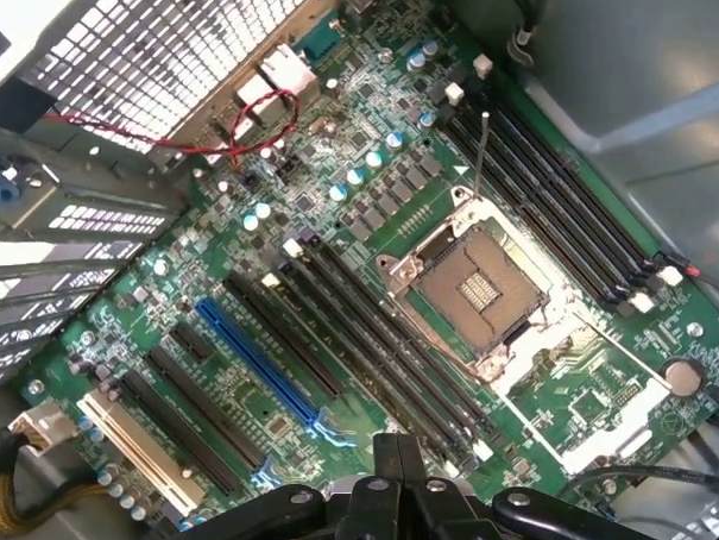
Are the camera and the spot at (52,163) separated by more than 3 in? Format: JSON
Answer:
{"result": true}
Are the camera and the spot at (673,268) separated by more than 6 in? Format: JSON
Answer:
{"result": true}
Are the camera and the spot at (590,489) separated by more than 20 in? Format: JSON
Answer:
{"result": false}
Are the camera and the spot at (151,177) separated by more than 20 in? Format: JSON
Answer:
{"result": false}
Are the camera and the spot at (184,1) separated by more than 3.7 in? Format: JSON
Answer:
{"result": true}
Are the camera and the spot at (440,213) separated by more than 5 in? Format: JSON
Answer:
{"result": true}
